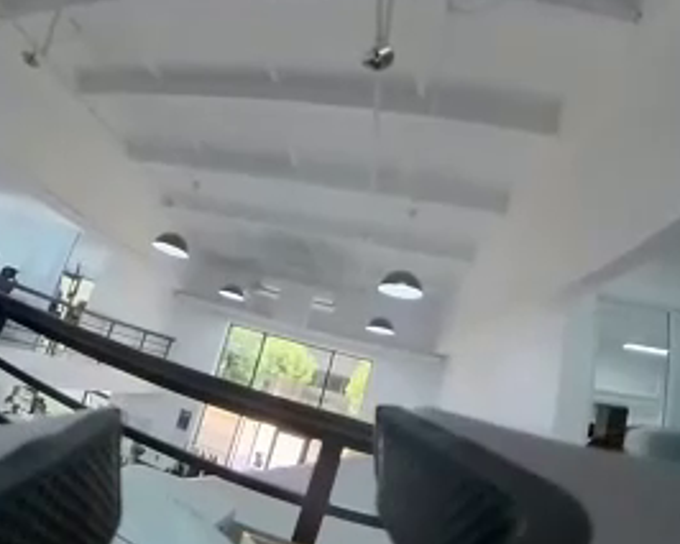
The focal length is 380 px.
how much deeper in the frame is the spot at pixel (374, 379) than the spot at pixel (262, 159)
5.4 ft

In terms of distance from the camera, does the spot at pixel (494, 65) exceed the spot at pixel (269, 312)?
No

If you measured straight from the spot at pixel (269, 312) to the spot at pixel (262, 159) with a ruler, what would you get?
9.9 ft

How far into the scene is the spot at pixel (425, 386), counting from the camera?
21.6 ft

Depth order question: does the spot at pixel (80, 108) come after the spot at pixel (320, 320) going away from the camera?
No

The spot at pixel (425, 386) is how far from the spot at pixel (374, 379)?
2.8 ft

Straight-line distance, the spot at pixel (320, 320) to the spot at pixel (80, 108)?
17.3 ft

